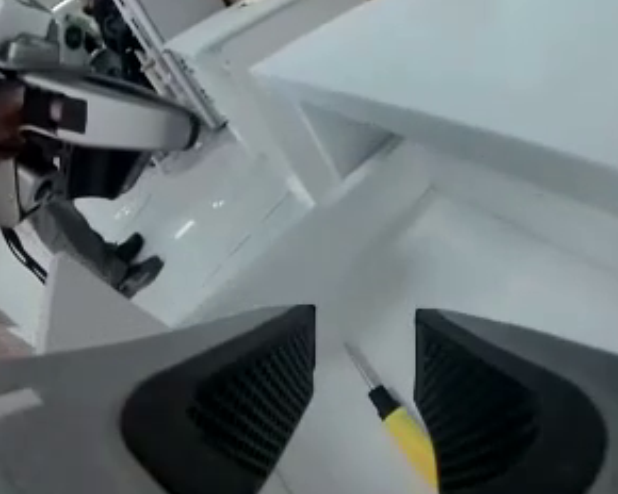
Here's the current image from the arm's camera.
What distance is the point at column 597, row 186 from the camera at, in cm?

It's roughly 5.7 cm from the lens.

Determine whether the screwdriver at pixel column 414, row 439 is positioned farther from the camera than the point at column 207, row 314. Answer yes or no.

no

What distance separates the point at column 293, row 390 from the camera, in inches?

4.1 in or so.

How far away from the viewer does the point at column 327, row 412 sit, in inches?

The camera is 9.9 in from the point at column 327, row 412.

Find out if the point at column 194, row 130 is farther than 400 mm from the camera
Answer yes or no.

no

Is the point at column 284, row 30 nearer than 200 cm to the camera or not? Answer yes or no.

yes

